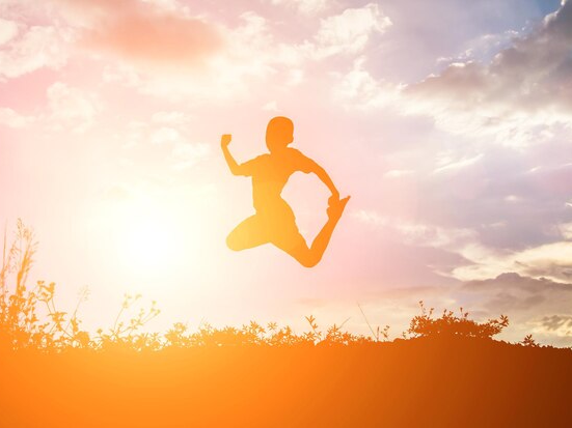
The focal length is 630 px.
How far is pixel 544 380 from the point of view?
10.8 meters

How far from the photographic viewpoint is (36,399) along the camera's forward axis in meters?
9.31

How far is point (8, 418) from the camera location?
29.0 ft

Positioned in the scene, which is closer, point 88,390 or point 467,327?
point 88,390

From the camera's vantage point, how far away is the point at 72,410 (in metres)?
9.02

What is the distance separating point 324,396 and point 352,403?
455 mm

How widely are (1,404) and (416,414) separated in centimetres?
607

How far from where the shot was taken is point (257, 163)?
9.81 meters

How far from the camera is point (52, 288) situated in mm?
10872

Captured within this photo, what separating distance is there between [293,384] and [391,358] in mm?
2184

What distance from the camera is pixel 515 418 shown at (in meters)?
9.42

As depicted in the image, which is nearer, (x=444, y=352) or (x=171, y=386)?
(x=171, y=386)

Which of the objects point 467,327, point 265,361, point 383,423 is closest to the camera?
point 383,423

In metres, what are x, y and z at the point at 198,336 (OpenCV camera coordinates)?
(-1.66, 2.34, 12.10)

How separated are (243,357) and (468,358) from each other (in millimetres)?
4149

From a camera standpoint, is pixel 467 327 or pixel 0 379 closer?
pixel 0 379

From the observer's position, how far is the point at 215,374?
1039 cm

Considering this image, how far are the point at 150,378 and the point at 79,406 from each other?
1.31 m

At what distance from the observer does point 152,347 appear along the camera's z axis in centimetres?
1146

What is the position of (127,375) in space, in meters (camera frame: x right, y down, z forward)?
(-2.56, 2.61, 10.23)

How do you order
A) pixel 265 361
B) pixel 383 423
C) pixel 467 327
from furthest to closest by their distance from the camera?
pixel 467 327, pixel 265 361, pixel 383 423

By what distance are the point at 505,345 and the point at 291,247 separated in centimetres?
529

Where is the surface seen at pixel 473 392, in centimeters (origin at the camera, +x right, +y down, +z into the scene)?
(305, 290, 1023)
